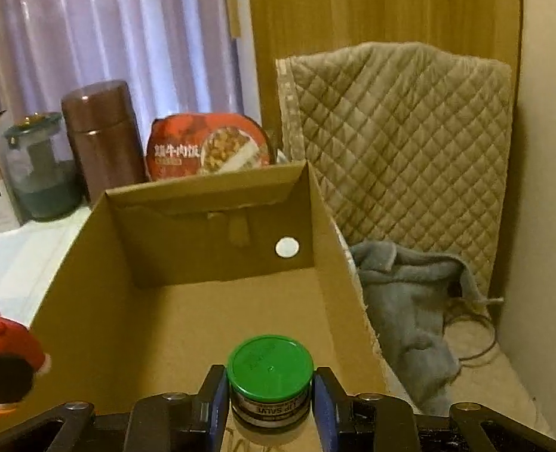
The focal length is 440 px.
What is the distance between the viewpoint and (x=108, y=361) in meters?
0.38

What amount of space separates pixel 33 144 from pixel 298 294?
48.5 centimetres

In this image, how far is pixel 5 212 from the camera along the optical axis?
0.66m

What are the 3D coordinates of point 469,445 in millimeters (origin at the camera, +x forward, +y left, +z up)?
(69, -35, -39)

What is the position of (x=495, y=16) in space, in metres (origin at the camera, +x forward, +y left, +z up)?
(0.696, -0.401, 0.398)

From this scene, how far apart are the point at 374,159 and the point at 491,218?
27.1cm

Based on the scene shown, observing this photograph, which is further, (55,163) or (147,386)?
(55,163)

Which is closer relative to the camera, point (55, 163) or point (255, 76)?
point (55, 163)

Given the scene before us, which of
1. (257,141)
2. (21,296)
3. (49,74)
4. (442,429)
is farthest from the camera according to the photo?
(49,74)

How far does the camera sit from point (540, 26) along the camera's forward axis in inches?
25.87

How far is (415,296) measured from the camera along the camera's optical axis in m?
0.78

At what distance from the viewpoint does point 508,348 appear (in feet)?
2.97

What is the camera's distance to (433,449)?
0.263 feet

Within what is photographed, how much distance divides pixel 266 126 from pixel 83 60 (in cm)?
103.2

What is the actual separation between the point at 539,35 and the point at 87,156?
810mm

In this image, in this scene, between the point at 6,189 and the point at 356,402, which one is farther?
the point at 6,189

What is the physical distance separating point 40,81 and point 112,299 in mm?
1335

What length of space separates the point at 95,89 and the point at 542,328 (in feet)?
3.01

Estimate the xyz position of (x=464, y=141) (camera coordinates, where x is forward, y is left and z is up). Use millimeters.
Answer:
(732, -327, 153)

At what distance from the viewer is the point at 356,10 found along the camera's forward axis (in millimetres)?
678

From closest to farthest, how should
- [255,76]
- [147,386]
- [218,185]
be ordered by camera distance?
[147,386], [218,185], [255,76]

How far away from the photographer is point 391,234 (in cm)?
78.9

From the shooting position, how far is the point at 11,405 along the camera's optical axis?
0.442ft
